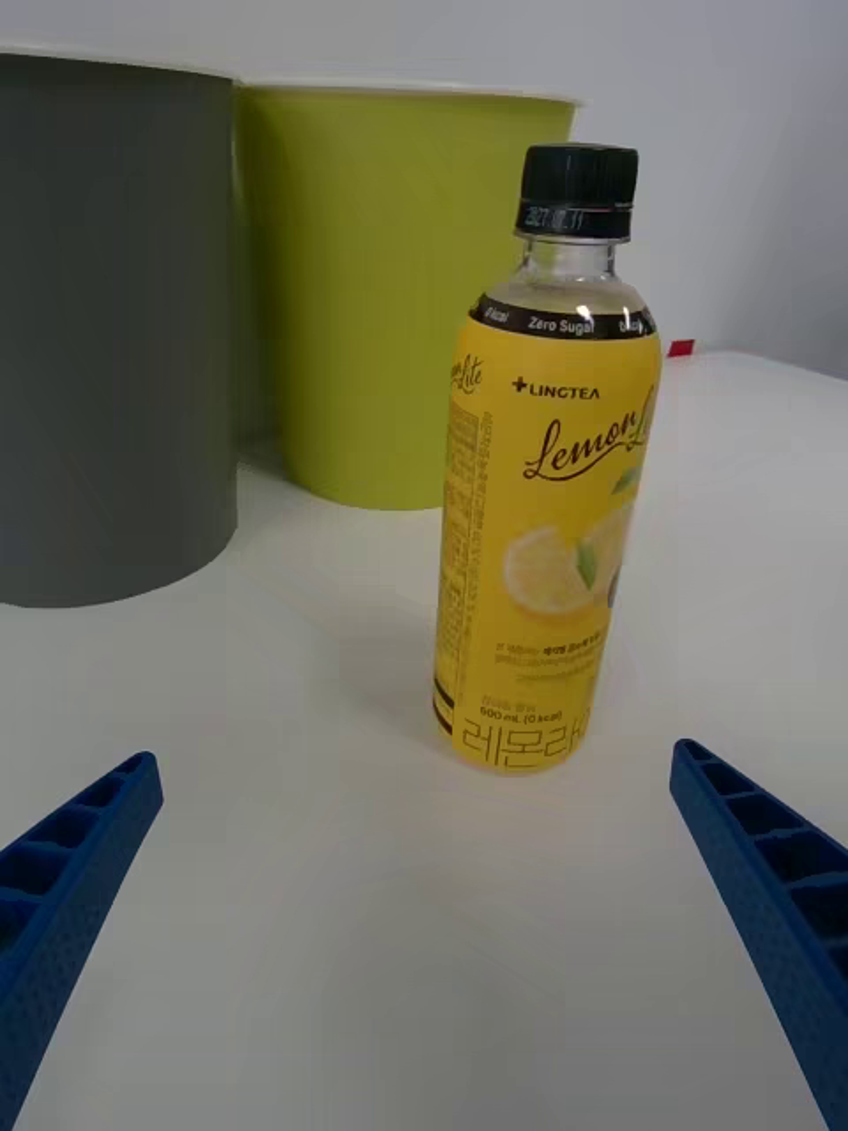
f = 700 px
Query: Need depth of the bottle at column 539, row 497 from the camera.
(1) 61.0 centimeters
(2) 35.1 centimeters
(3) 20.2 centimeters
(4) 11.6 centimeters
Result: 3
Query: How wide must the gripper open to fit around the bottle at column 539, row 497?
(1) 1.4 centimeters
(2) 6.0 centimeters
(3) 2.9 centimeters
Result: 2
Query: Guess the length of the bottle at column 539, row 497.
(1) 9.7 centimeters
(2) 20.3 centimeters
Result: 2
